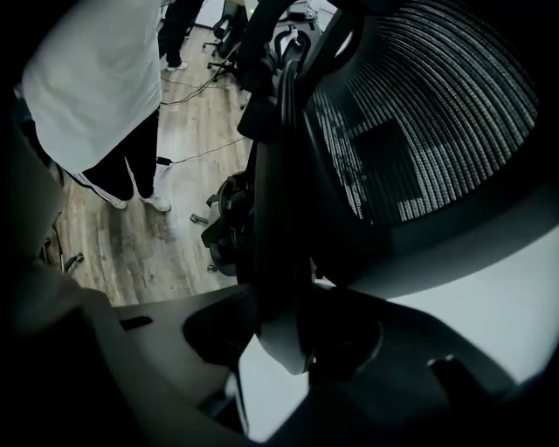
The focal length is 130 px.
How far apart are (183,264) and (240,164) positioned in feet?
3.334

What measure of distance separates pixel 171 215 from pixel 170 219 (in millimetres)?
33

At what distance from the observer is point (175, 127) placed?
0.852 metres

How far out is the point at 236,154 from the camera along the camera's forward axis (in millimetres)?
1210

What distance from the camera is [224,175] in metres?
1.099

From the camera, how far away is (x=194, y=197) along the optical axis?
2.985 ft

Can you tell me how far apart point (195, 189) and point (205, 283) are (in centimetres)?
72.0

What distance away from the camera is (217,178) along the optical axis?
105.6 cm

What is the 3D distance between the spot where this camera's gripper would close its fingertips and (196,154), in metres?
1.281

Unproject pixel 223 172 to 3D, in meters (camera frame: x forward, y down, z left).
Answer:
(1.098, -0.438, 0.523)

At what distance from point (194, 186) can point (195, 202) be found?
0.132 metres

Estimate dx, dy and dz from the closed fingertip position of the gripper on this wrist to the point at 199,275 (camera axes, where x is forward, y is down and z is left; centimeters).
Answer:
(72.0, 34.3, 58.2)

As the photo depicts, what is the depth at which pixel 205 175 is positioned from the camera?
992 mm

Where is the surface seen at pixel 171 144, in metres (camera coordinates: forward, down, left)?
(0.826, -0.642, 0.919)

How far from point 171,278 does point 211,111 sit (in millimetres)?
1639

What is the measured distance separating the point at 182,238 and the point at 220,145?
3.036ft

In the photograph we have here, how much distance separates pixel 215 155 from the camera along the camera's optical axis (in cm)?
107.1

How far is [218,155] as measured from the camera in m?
1.093

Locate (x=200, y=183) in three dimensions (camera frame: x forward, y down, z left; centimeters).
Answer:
(95.4, -30.1, 65.4)

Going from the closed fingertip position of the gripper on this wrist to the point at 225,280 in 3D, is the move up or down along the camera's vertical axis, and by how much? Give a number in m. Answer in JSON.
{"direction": "down", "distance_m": 0.417}

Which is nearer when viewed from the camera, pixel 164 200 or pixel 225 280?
pixel 164 200

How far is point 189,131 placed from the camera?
93.1 centimetres
